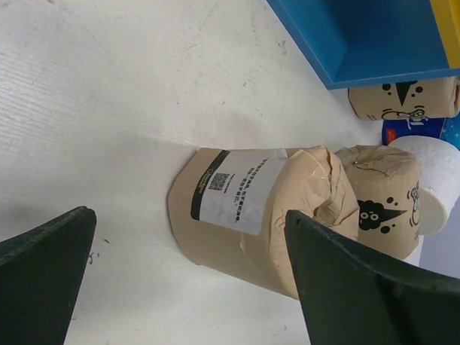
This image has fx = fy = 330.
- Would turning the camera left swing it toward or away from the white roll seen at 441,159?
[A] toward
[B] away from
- B
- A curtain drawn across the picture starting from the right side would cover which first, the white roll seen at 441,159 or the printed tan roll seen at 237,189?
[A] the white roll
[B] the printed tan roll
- A
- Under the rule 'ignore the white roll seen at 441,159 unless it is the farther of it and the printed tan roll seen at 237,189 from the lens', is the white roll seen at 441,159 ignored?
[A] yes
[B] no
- B
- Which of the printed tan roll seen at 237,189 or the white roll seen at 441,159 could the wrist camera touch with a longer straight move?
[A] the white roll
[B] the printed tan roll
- A
